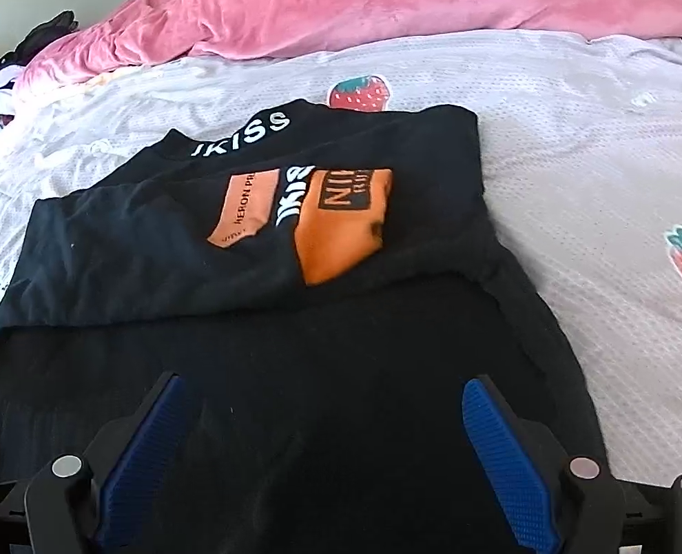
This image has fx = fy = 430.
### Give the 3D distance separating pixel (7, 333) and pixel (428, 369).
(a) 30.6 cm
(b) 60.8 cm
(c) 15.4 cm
a

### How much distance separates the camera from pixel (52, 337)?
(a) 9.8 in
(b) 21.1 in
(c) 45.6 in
a

